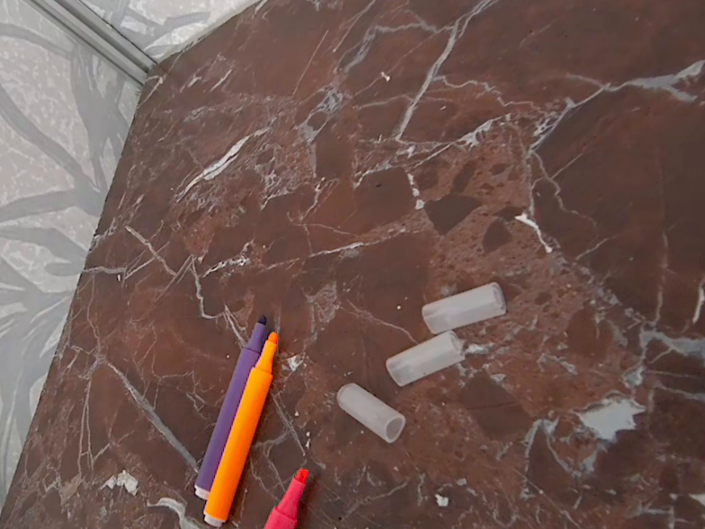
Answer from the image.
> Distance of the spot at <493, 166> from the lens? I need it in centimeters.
33.9 centimeters
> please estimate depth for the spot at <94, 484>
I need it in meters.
0.434 meters
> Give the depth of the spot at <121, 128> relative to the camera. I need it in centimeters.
72.9 centimeters
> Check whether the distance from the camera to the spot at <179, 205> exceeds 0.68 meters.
No
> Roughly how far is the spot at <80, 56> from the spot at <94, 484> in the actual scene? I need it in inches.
21.0 inches
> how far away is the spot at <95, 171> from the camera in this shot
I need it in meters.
0.691 meters
